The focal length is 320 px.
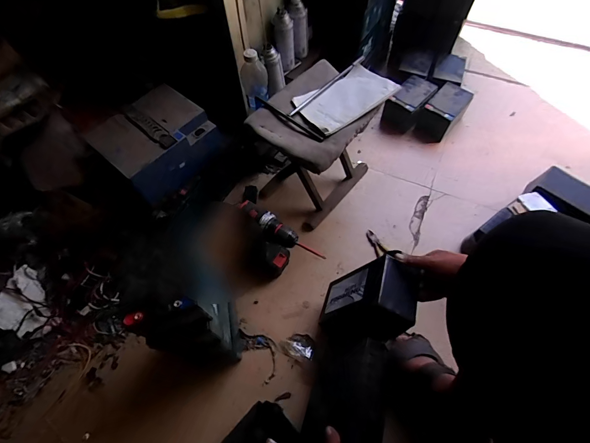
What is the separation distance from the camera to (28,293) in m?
0.76

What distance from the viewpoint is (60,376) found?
0.74m

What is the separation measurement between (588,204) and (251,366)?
0.88 meters

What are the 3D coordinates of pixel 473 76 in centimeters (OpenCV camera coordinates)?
(70.3, -57.2, 126.3)

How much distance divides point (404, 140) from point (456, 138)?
0.598 feet

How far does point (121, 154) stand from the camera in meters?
0.67

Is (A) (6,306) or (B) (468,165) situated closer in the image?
(A) (6,306)

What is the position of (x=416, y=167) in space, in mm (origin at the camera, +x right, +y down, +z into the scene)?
(383, -170, 1008)

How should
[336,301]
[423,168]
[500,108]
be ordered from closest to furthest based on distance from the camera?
[336,301], [423,168], [500,108]

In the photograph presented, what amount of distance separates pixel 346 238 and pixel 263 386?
42.0 centimetres

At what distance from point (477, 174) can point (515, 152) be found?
0.18 metres

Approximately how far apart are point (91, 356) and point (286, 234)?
56.1 cm

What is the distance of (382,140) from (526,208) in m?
0.46

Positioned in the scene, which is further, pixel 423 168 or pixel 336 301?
pixel 423 168

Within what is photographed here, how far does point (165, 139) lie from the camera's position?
684 mm

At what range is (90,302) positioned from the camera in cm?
79.1

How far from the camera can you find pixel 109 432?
684mm

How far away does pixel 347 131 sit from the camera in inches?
27.42

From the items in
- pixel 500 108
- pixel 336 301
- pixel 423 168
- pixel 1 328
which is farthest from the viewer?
pixel 500 108

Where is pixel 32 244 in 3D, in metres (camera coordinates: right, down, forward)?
(-0.642, 0.055, 0.783)

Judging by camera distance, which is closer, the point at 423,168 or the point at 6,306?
the point at 6,306

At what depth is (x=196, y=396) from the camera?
720 mm

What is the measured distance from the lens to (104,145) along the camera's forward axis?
67.1 cm
